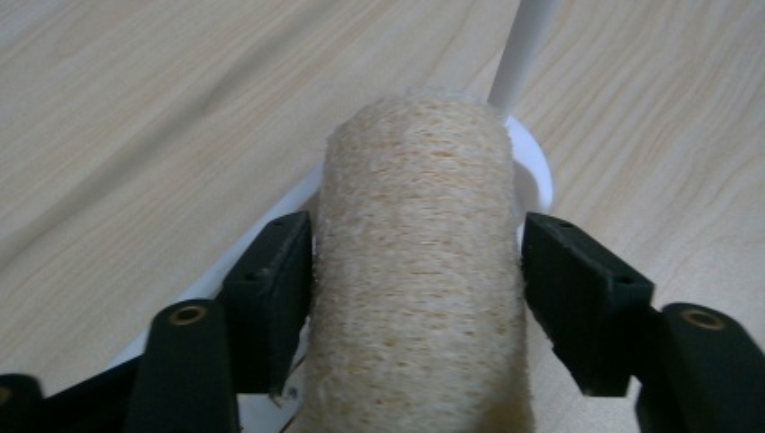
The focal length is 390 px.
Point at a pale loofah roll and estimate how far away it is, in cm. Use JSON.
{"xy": [415, 361], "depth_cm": 5.8}
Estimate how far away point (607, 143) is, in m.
0.139
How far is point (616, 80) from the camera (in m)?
0.148
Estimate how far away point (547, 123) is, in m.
0.142
